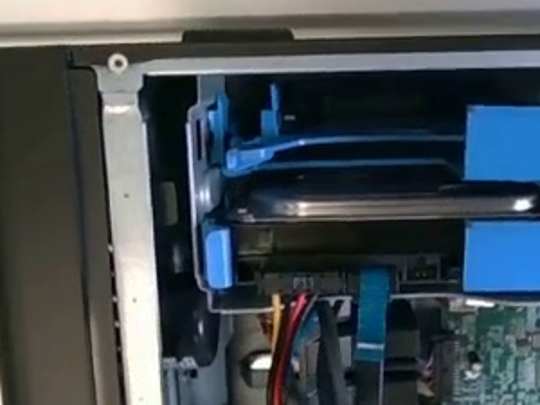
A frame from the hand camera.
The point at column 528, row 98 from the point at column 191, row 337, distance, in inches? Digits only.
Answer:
4.9
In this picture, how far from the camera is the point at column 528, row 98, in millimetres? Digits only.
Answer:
199
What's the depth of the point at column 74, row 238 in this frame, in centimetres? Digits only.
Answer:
19.2
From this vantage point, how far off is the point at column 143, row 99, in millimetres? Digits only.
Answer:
185
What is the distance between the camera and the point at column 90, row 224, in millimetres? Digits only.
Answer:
191
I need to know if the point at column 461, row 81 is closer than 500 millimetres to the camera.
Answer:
yes
